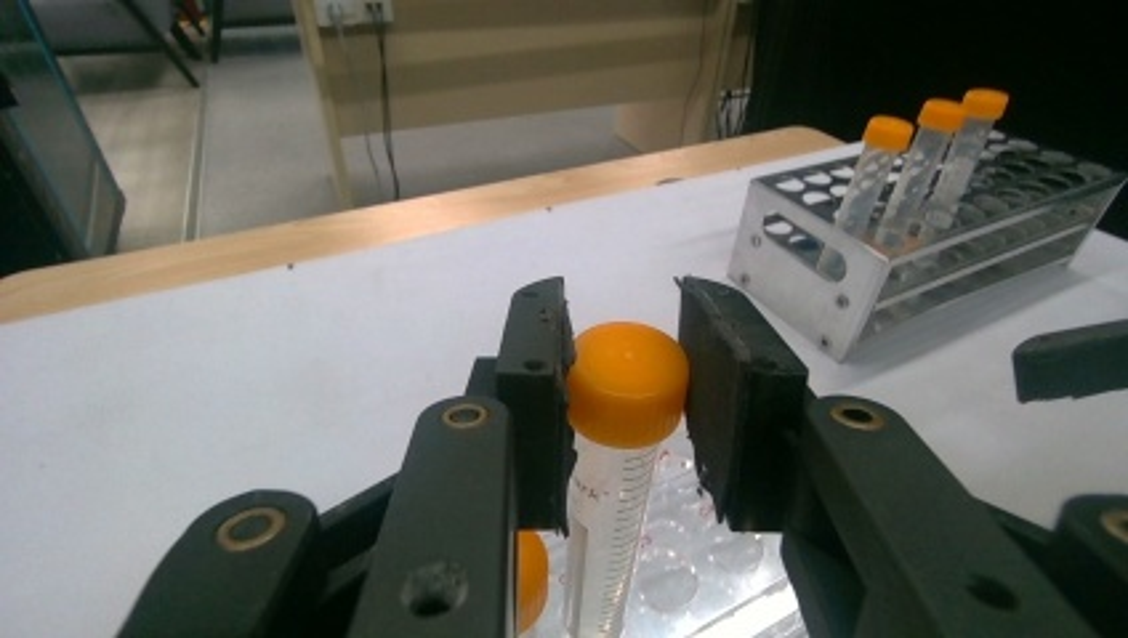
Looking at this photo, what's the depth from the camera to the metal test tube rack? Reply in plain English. About 341 millimetres.
